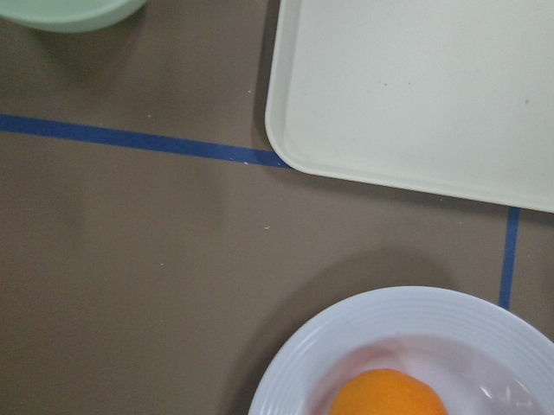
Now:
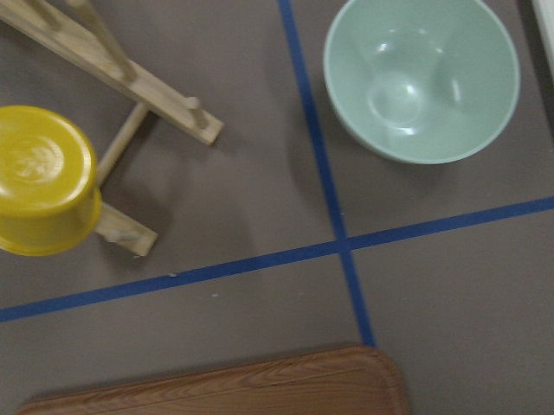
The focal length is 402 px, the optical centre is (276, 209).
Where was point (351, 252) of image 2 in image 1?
out of view
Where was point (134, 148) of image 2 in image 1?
out of view
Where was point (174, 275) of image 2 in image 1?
out of view
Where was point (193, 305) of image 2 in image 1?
out of view
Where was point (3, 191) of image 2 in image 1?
out of view
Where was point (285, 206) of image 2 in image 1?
out of view
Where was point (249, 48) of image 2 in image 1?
out of view
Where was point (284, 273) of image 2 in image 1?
out of view
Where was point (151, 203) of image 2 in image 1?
out of view
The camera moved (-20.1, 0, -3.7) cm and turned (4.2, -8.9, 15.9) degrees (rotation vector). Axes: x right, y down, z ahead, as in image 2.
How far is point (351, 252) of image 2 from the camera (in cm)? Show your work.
Same point in image 1: out of view, so can't triangulate
Depth by eye ≈ 31.9 cm
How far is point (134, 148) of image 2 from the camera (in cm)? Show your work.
Same point in image 1: out of view, so can't triangulate
Depth by eye ≈ 31.9 cm
